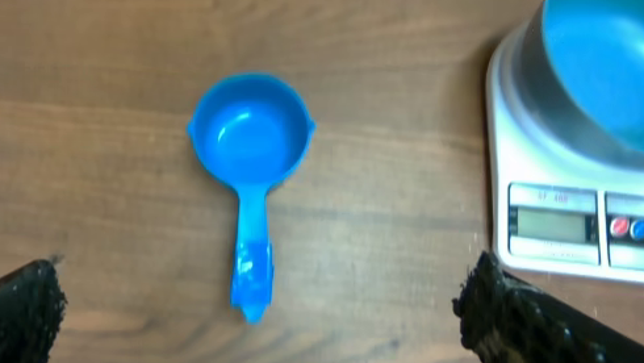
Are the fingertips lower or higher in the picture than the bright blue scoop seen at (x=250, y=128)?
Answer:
In the picture, the fingertips appear lower than the bright blue scoop seen at (x=250, y=128).
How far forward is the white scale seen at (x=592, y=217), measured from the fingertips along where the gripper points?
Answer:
18.9 cm more.
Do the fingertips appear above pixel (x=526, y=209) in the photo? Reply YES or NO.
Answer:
NO.
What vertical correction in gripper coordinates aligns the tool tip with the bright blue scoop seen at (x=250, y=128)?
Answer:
Go 8.1 cm down.
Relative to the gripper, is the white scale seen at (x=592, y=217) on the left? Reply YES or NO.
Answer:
NO.
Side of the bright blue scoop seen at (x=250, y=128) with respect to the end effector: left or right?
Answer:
Pretty sure it's left.
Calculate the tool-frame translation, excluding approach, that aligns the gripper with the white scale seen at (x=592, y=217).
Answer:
Move the gripper 24.3 cm right and 12.5 cm down.
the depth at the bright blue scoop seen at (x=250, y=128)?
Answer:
That's 35.7 cm.
